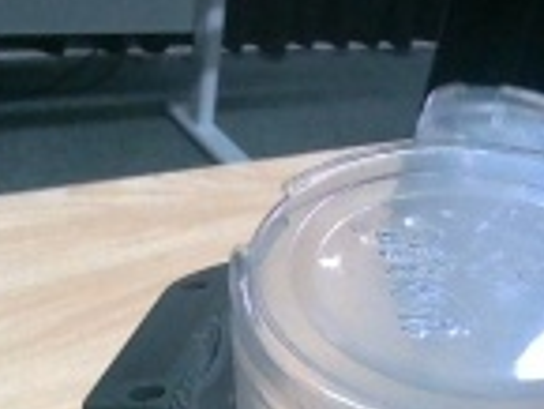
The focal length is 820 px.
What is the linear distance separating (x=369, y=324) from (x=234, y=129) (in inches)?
78.81

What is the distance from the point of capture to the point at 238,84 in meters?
2.33

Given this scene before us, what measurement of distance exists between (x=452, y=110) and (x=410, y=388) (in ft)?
0.39

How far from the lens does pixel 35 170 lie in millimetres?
1728

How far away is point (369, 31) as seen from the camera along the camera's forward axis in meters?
2.73

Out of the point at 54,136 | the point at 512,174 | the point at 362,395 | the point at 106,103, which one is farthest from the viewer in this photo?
the point at 106,103

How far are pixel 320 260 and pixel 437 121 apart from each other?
0.10 meters

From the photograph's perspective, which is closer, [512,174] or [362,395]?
[362,395]

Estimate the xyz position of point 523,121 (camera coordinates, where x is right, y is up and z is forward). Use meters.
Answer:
(0.056, 0.019, 0.179)

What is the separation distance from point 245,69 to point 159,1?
0.67 m

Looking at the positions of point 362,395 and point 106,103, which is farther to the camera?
point 106,103

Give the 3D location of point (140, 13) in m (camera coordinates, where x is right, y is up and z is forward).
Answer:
(-0.263, 0.391, 1.800)

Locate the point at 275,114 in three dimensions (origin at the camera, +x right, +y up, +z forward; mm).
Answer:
(17, 231, 2193)

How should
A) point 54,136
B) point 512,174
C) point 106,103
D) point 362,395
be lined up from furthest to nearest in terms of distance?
1. point 106,103
2. point 54,136
3. point 512,174
4. point 362,395

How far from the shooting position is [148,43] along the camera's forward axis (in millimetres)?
2330

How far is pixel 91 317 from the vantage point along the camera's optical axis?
39.8 cm

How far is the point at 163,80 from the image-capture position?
88.81 inches

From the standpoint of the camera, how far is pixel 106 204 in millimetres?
492

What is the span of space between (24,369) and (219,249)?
0.461 feet

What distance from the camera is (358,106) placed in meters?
2.33

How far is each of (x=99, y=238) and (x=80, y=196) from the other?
4.4 cm

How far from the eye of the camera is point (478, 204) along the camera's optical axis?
0.10m
